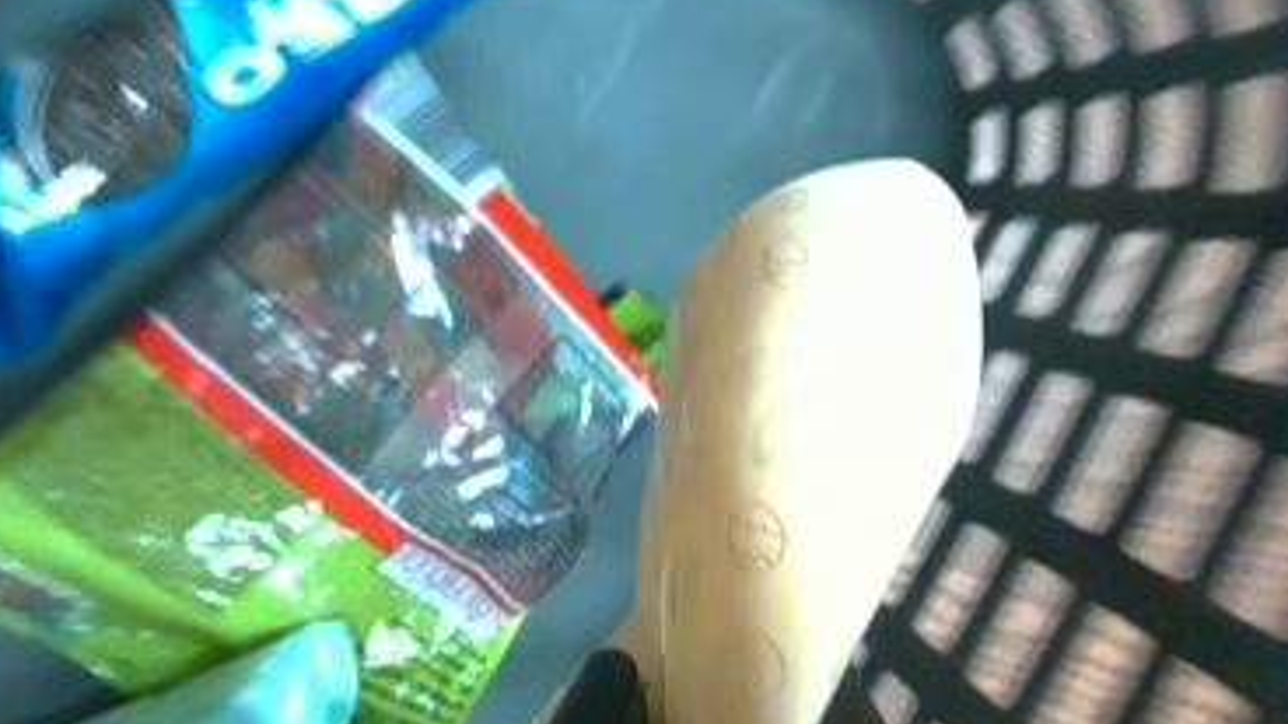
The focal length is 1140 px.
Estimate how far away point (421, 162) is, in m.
0.302
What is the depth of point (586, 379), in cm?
30.7
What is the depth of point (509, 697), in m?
0.348
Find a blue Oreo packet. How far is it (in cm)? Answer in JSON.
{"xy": [124, 124], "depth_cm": 28.4}
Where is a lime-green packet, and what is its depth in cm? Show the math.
Position in the image: (327, 449)
Endpoints: (122, 686), (571, 274)
Size in the image = √((571 - 122)² + (686 - 274)²) = 609 px
True size ≈ 16.5 cm
Depth = focal length × true size / size in the image = 1140 × 16.5 / 609 = 30.9 cm
